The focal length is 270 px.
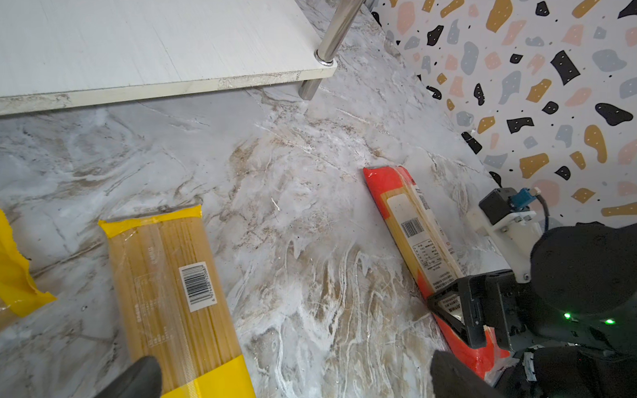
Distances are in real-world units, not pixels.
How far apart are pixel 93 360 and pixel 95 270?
0.224 feet

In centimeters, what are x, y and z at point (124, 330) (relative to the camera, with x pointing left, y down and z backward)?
(15.5, 9.8, -19.9)

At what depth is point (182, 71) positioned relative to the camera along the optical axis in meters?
0.279

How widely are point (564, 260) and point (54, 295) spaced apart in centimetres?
38.1

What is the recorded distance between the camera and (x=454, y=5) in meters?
0.646

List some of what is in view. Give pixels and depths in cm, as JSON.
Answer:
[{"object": "yellow spaghetti bag", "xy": [175, 280], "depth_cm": 22.2}]

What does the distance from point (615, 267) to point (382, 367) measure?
211 mm

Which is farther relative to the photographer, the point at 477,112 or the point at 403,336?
the point at 477,112

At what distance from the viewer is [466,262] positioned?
440 mm

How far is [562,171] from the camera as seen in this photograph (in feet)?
1.899

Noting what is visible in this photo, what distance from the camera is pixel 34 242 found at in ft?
0.686

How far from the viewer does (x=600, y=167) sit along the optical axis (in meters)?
0.542

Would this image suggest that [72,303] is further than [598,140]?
No

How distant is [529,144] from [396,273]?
0.453 metres

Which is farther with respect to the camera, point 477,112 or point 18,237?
point 477,112

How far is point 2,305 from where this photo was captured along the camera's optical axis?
168 millimetres

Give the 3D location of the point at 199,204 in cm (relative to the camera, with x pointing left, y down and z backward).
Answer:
(13.2, 0.6, -28.8)

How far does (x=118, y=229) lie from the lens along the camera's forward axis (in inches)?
8.83
